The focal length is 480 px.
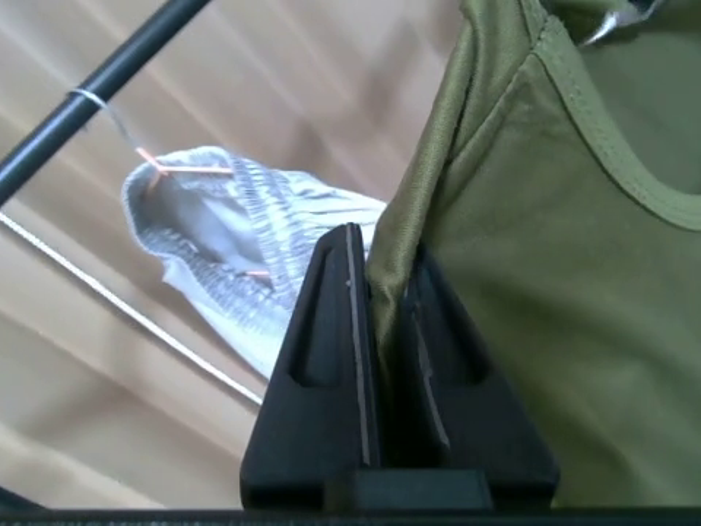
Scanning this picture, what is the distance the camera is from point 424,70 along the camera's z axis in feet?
2.101

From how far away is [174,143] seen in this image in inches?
20.47

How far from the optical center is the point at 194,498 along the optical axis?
0.798 m

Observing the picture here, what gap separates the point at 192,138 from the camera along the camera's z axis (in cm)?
52.7

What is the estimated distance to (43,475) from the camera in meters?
0.609
